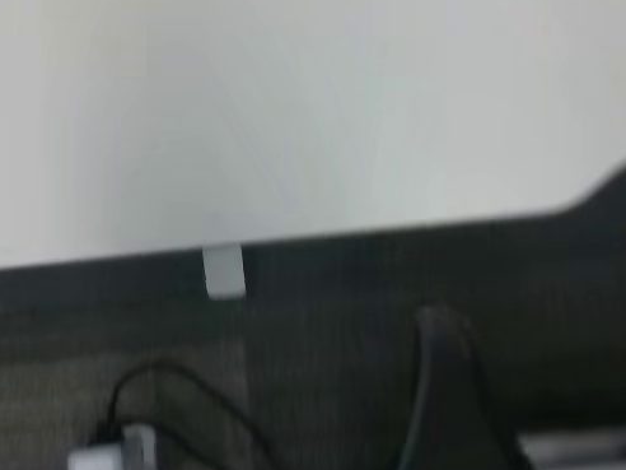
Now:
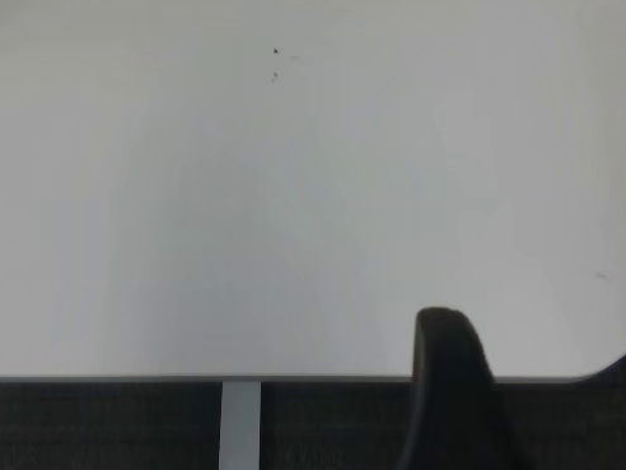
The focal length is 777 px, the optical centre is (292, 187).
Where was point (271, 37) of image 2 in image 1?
out of view
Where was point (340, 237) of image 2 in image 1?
[297, 89]
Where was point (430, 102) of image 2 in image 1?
out of view
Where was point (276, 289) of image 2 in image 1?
[234, 154]
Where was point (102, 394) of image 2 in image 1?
hidden
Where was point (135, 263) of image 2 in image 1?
[78, 139]
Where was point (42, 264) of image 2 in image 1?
out of view
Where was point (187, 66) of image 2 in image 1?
out of view
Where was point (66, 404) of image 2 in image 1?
hidden
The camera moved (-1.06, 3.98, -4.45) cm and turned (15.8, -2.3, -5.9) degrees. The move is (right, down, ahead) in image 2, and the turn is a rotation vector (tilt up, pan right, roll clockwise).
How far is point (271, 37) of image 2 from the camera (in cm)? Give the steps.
Match in image 1: out of view, so can't triangulate
Depth ≈ 58.9 cm
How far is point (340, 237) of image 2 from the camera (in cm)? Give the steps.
Match in image 1: (297, 89)
Lens distortion: small
With the camera's turn undone = (297, 89) rotated by (-15.8, 2.3, 5.9) degrees = (327, 307)
Disparity in y = 307 − 237 = 70 px
Pixels from centre = 307 − 187 = 120 px
Depth = (focal length × move down − pixels from centre × move ahead) ÷ disparity = (777 × 3.98 − 120 × (-4.45)) ÷ 70 = (3092.46 − (-534)) ÷ 70 = 3626.46 ÷ 70 = 51.8 cm
